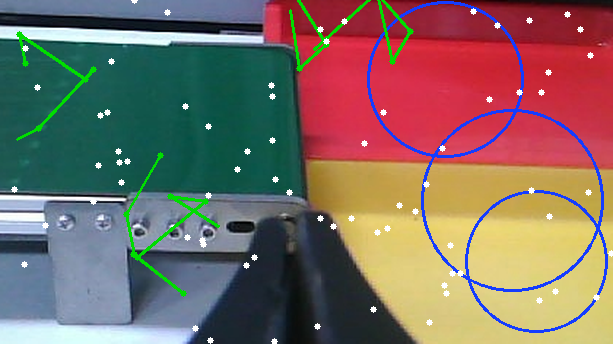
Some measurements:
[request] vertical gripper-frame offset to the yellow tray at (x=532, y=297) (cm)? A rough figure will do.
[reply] Around 16 cm down, I think.
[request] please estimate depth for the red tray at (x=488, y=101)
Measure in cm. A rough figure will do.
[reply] Somewhere near 54 cm.
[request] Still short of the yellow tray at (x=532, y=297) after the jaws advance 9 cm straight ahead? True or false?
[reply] true
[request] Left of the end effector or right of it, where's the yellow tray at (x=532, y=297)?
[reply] Hmm, right.
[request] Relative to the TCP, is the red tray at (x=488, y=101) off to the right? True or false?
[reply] true
